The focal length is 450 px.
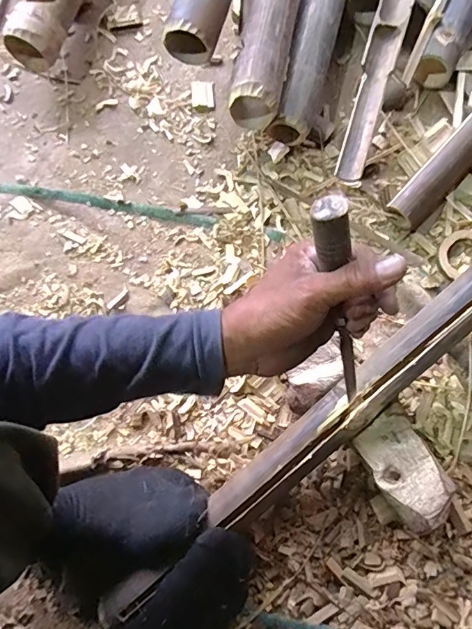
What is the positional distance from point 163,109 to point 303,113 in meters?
0.22

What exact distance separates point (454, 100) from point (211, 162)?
366 millimetres

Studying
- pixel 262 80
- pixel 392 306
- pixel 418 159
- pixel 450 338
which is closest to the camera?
pixel 392 306

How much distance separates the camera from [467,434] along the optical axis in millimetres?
522

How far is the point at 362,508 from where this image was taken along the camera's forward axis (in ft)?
1.73

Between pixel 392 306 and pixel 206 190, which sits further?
pixel 206 190

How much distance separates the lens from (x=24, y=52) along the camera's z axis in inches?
25.59

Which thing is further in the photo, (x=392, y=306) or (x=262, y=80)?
(x=262, y=80)

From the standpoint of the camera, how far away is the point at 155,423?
580 millimetres

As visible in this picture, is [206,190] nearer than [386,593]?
No

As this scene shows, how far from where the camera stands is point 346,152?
580 mm

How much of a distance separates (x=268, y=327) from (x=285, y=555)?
353mm

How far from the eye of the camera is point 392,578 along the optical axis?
51.3 centimetres

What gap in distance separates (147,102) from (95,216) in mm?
189

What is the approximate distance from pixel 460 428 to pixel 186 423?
34.0 cm

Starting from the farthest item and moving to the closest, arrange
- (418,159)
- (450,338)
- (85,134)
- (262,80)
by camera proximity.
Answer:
(85,134), (418,159), (262,80), (450,338)

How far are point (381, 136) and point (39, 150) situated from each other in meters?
0.49

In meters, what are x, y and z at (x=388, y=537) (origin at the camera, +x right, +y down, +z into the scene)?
(0.185, 0.268, 0.521)

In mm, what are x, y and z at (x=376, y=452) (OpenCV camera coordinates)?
(165, 160, 504)

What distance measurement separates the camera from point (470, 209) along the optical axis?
1.958 ft

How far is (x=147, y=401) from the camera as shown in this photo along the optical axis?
1.925ft

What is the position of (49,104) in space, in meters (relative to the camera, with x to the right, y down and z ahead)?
(-0.264, -0.303, 0.700)

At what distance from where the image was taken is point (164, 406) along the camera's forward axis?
0.58 metres
